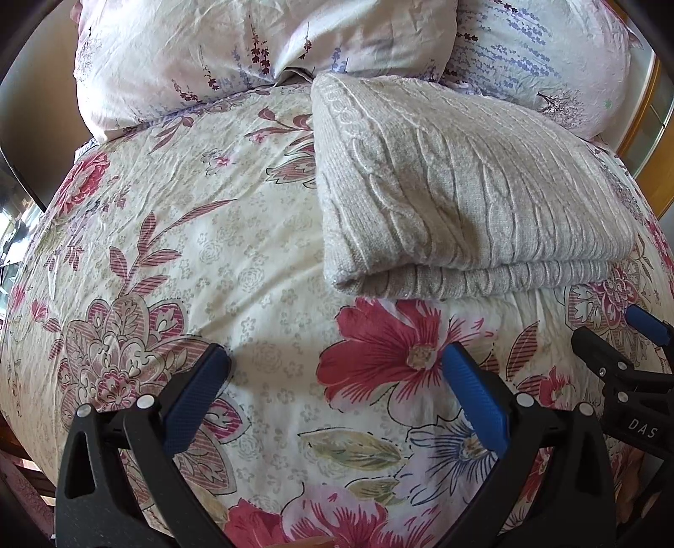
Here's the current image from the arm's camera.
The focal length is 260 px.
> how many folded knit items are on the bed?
just one
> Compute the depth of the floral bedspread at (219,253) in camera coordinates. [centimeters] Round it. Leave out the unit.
13
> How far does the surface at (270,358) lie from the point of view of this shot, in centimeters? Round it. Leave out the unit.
10
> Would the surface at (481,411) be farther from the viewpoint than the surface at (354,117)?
no
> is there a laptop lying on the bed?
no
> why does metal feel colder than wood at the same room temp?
Metal conducts heat away from your skin faster than wood does.
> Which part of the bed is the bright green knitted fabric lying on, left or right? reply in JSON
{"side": "right", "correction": "the knitted fabric is light beige/grey, not bright green"}
